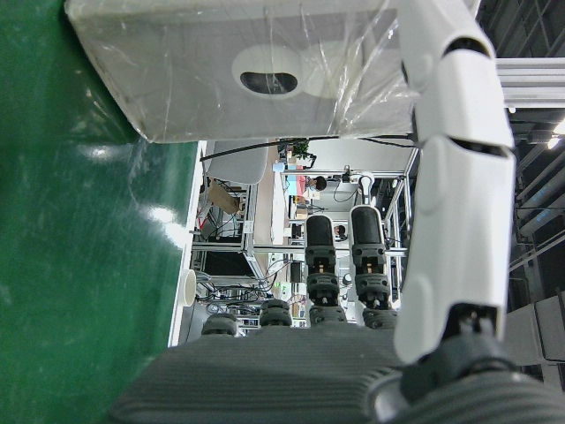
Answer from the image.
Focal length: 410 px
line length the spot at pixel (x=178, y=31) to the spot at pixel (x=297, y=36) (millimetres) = 43
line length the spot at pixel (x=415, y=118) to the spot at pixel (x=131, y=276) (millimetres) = 183
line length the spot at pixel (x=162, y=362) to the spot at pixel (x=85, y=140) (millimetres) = 110
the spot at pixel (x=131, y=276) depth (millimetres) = 224
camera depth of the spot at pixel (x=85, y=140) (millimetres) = 163
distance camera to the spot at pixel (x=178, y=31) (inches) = 5.8
